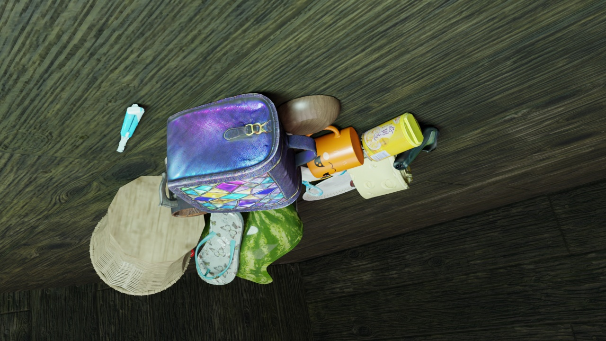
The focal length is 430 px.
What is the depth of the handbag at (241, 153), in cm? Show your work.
Opposite edges: (166, 153), (316, 153)
True span across the line of sight ≈ 24.0 cm
Apparent span = 316 − 166 = 150 px
Distance = focal length × true span ÷ apparent span = 430 × 24.0 ÷ 150 = 68.8 cm
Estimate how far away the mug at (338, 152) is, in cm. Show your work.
Opposite edges: (306, 165), (361, 147)
True span across the line of sight ≈ 11.1 cm
Apparent span = √((361 − 306)² + (165 − 147)²) = 58 px
Distance = focal length × true span ÷ apparent span = 430 × 11.1 ÷ 58 = 82.3 cm
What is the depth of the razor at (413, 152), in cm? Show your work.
Opposite edges: (397, 169), (438, 129)
True span across the line of sight ≈ 11.7 cm
Apparent span = √((438 − 397)² + (169 − 129)²) = 57 px
Distance = focal length × true span ÷ apparent span = 430 × 11.7 ÷ 57 = 88.3 cm
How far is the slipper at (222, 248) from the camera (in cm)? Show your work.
Opposite edges: (222, 212), (213, 284)
True span across the line of sight ≈ 15.7 cm
Apparent span = √((222 − 213)² + (284 − 212)²) = 73 px
Distance = focal length × true span ÷ apparent span = 430 × 15.7 ÷ 73 = 92.5 cm
